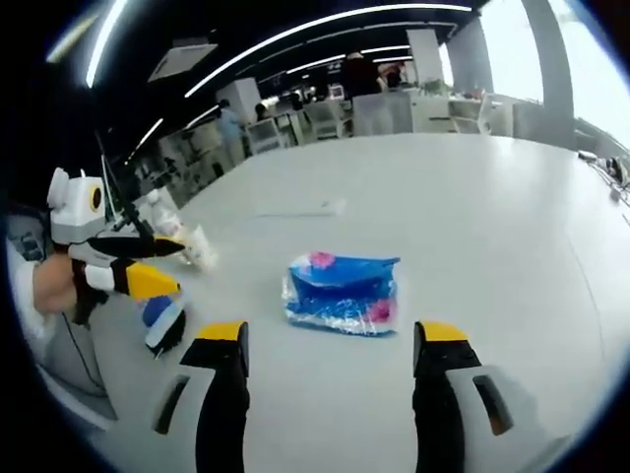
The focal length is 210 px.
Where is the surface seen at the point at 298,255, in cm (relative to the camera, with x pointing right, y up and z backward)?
(-4.3, -3.9, -32.5)

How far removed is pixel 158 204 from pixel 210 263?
16.6 centimetres

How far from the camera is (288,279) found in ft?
0.822

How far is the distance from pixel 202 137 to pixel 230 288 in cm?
541.2

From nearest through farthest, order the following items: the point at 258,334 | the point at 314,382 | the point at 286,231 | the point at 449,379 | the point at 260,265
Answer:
the point at 449,379 → the point at 314,382 → the point at 258,334 → the point at 260,265 → the point at 286,231

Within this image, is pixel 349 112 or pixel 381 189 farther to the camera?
pixel 349 112

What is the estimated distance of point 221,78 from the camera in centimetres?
372.9

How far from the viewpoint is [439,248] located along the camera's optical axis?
26.1cm

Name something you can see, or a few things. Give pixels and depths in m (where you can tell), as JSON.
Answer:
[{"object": "blue plastic packet", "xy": [340, 291], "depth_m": 0.231}, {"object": "white paper cup", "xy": [202, 251], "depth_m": 0.343}, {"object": "white power strip", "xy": [300, 211], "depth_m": 0.439}, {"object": "clear bottle", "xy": [162, 212]}]

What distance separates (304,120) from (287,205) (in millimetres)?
3550

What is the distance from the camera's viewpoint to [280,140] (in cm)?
275.2

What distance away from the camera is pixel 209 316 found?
0.260 m

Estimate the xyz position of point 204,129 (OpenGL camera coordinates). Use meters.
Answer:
(-3.034, 2.530, -4.114)

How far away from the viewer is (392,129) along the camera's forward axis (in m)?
1.262

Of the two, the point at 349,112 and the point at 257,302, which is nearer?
the point at 257,302

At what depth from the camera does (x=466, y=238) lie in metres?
0.258

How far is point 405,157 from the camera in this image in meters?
0.550

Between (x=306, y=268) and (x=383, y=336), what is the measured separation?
12.7cm
